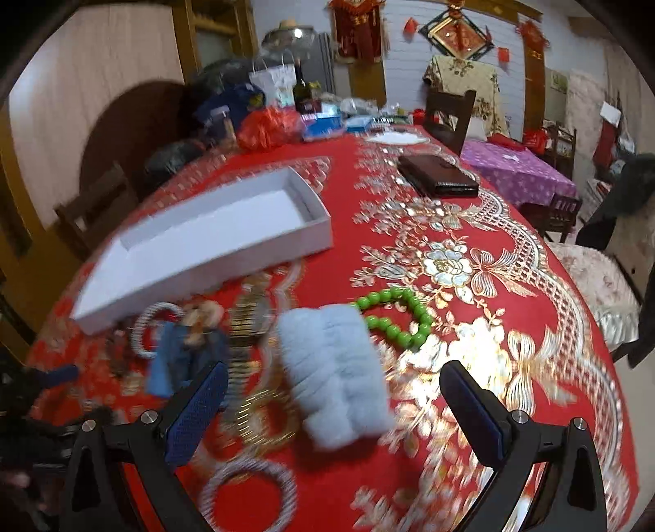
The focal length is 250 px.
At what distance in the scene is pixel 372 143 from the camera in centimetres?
57.2

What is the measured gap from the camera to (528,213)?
1169 mm

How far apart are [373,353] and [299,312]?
0.047 meters

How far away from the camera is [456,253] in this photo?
225mm

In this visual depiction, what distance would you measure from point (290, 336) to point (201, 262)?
0.134m

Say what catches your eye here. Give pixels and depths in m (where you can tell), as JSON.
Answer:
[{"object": "fluffy white scrunchie", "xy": [335, 368], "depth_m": 0.116}, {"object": "gold watch band", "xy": [249, 323]}, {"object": "green bead bracelet", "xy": [397, 319]}]

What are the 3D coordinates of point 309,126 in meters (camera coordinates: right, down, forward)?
(-0.058, -0.484, 0.630)

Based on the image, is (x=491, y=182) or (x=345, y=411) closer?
(x=345, y=411)

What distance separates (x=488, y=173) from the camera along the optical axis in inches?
52.60

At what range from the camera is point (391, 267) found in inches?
8.72

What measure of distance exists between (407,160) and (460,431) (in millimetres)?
423

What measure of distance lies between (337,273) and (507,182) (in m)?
1.838

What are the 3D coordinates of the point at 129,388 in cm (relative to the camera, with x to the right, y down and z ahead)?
(-17.6, 8.6, 15.8)

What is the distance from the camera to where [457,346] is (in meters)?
0.157

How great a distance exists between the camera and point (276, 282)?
0.750ft

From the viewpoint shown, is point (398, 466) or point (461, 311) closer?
point (398, 466)

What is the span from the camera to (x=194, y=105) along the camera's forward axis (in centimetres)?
102.5

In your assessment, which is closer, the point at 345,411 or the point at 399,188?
the point at 345,411
